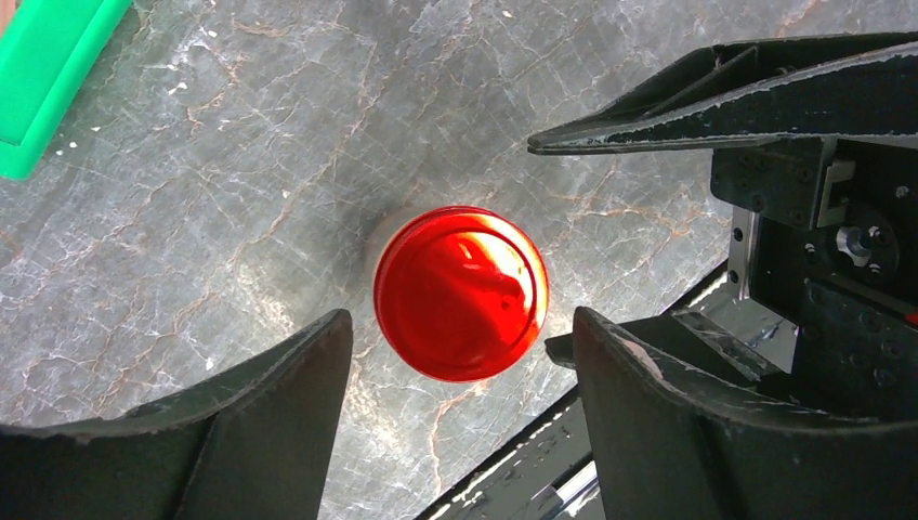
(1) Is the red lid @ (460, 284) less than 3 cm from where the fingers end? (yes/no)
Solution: Yes.
